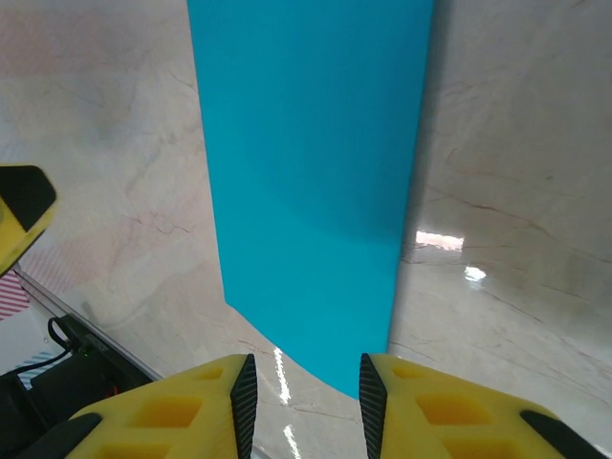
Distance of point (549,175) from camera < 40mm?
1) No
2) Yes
1
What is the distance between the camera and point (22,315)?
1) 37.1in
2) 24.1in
2
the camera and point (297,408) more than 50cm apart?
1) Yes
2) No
2
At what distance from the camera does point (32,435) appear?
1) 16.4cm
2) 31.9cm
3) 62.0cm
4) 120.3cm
2
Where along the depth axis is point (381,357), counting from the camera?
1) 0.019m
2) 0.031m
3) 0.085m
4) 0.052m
3
